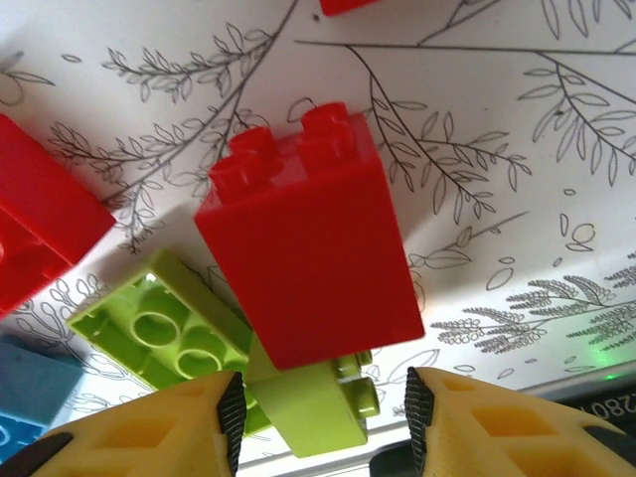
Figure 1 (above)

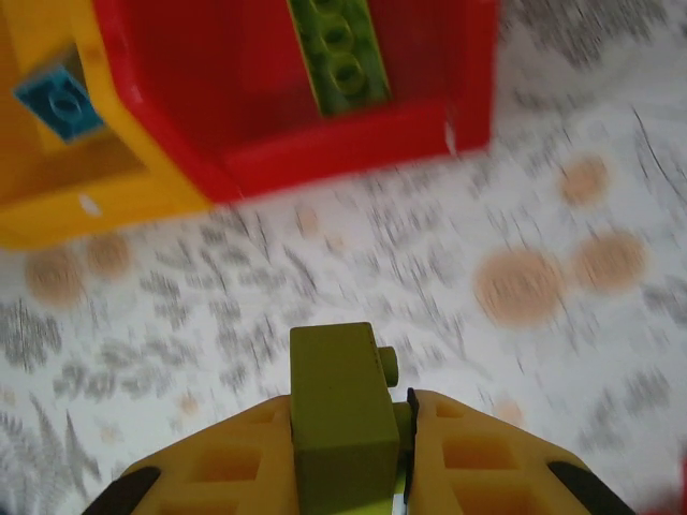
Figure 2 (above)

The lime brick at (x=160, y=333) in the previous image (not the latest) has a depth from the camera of 10.4 centimetres.
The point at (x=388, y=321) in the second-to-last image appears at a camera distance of 7.3 centimetres.
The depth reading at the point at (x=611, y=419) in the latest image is 20.0 centimetres.
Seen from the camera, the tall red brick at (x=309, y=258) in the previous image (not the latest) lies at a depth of 6.5 centimetres.
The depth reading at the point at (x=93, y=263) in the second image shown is 24.0 centimetres.
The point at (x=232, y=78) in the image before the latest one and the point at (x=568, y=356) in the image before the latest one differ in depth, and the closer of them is the point at (x=232, y=78) in the image before the latest one.
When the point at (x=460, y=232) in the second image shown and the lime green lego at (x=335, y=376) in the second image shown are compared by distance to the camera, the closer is the lime green lego at (x=335, y=376) in the second image shown.
